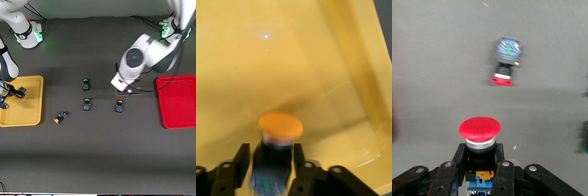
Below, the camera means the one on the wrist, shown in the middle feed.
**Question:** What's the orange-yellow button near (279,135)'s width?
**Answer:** 39 mm

